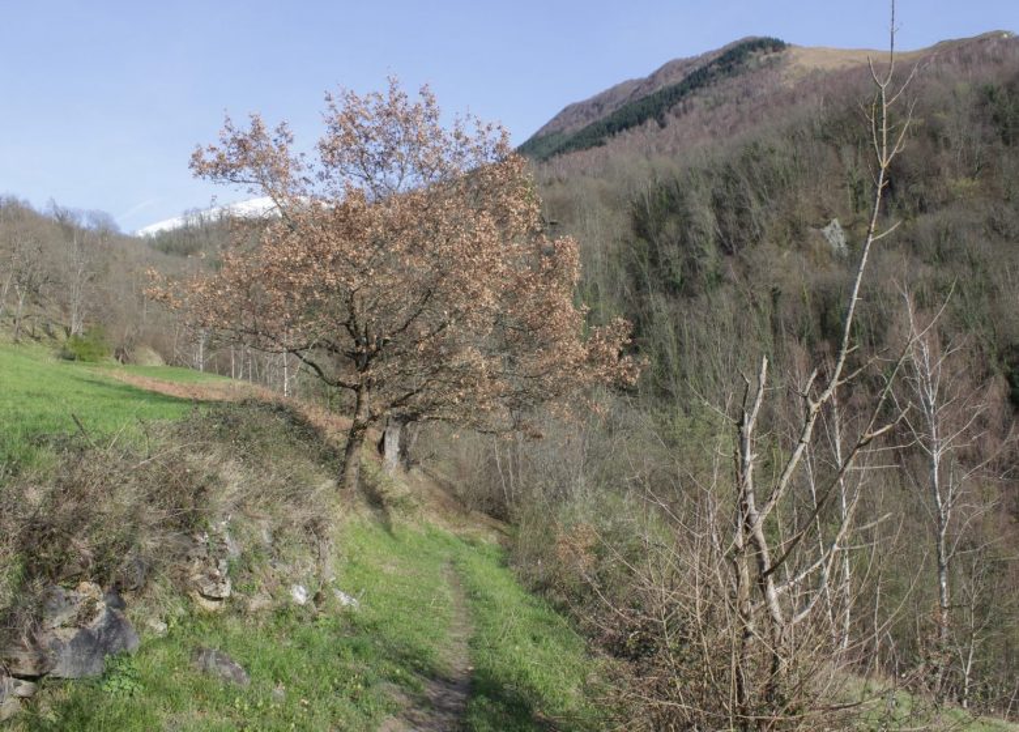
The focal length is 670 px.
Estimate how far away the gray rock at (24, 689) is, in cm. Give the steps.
Edge pixels: (7, 684), (36, 690)
Real size ≈ 21.4 cm
Size in the image = sqrt((36 - 7)^2 + (690 - 684)^2) = 30 px
Distance from the camera = focal length * real size / size in the image = 670 * 21.4 / 30 = 477.9 cm
